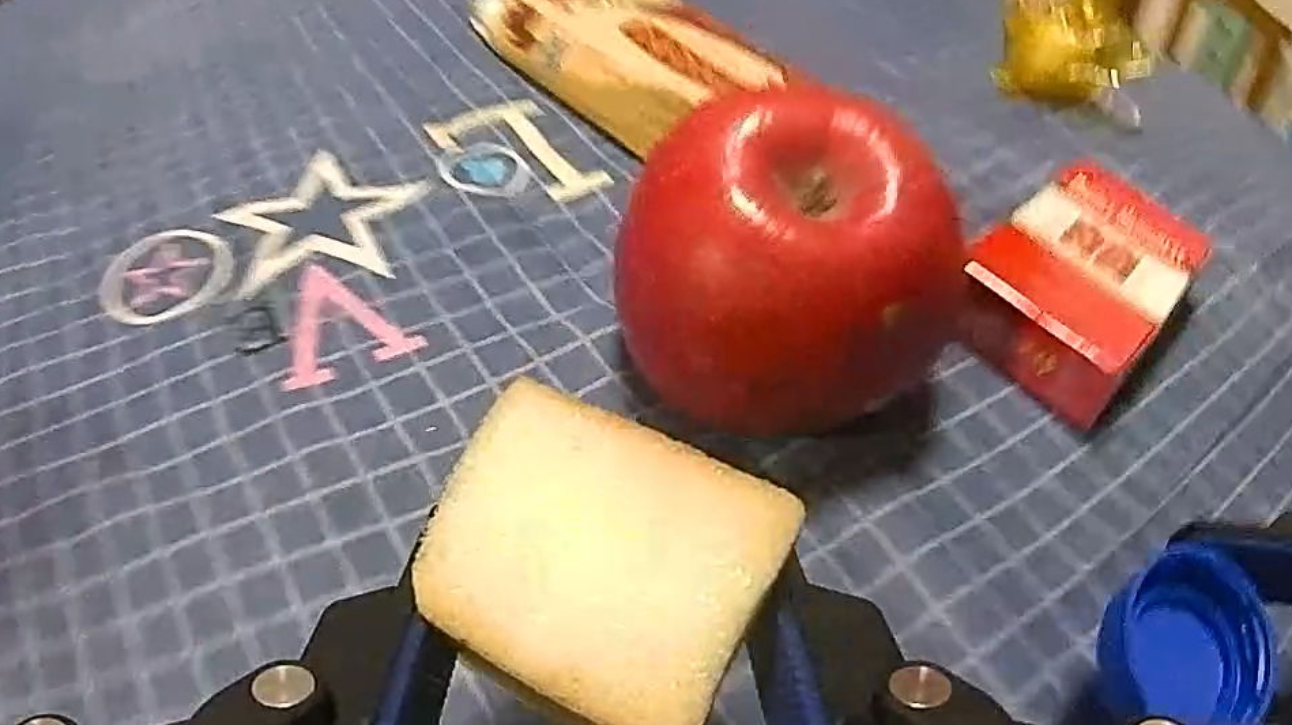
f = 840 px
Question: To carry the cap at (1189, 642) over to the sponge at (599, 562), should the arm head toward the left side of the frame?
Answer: Yes

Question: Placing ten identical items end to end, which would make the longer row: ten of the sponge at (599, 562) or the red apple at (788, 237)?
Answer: The red apple

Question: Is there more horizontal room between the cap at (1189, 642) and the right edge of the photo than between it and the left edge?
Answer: No

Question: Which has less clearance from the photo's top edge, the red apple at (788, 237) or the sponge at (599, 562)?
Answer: The red apple

